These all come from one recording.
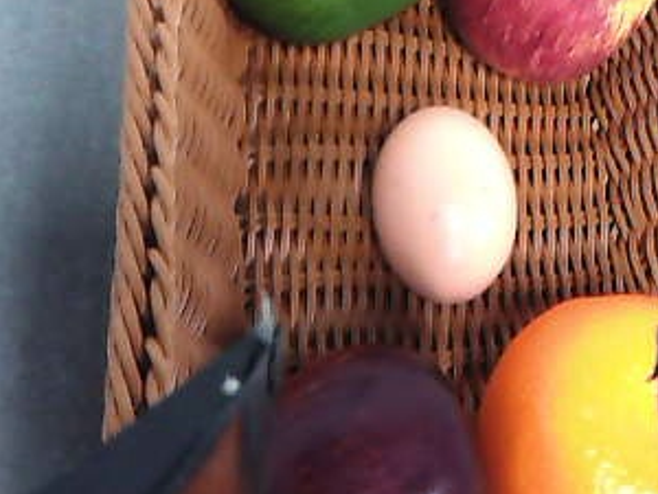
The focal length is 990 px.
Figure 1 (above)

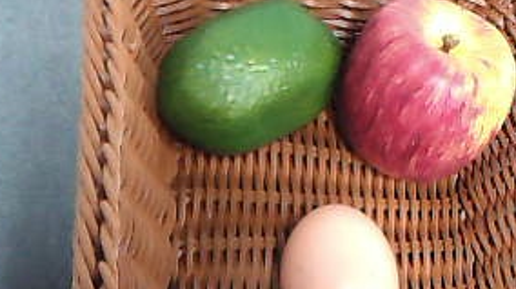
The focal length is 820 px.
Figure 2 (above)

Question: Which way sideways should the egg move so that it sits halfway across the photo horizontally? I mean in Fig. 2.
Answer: Left

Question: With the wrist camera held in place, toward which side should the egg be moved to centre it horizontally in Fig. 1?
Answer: Left

